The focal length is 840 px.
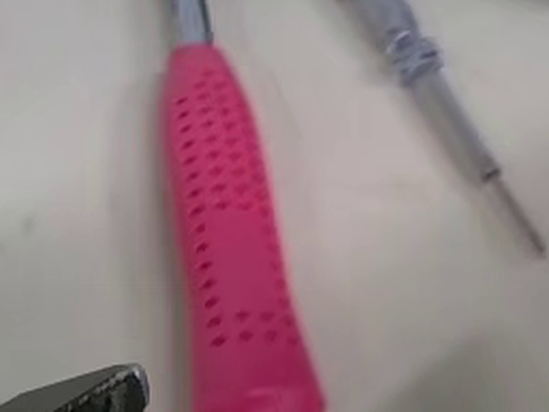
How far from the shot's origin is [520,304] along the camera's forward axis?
159 millimetres

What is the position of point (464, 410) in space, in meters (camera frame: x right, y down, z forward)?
(0.034, 0.036, 0.142)

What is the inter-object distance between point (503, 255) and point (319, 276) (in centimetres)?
3.8

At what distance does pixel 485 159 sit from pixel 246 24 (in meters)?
0.072

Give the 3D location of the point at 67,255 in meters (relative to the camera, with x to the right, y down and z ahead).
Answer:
(-0.039, 0.010, 0.164)

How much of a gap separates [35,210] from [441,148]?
0.286 feet

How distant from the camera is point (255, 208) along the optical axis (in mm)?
159

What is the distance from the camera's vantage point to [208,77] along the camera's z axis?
0.182 meters

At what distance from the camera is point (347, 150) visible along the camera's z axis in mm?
186

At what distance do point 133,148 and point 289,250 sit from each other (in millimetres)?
42

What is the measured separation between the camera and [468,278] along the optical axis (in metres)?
0.163

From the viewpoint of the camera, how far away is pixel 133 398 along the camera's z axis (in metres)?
0.102

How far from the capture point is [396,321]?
0.156 metres

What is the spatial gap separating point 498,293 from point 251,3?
0.105 metres

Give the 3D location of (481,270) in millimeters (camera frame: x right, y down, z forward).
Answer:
(42, 13, 165)

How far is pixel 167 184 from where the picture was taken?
0.588ft

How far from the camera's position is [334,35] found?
0.213 m
